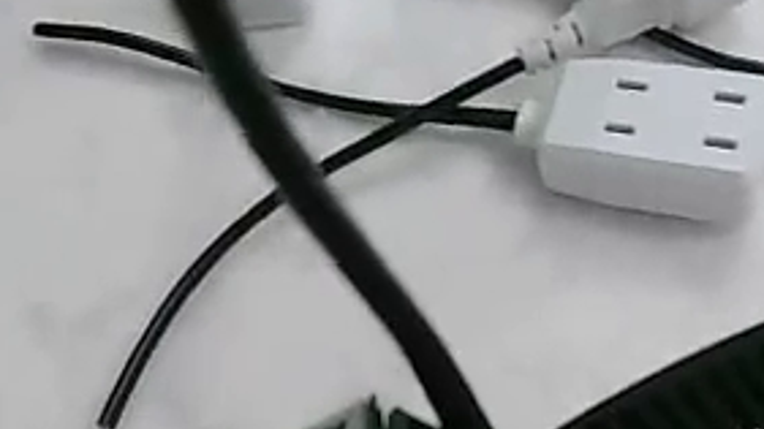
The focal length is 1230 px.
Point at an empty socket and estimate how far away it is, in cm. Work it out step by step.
Pixel: (651, 131)
Endpoints: (630, 209), (651, 64)
Size in pixels = √((651 - 630)² + (209 - 64)²) = 147 px
True size ≈ 3.0 cm
Distance from the camera = focal length × true size / size in pixels = 1230 × 3.0 / 147 = 25.1 cm
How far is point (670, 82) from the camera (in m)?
0.248
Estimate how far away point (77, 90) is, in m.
0.276
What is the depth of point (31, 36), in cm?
28.3
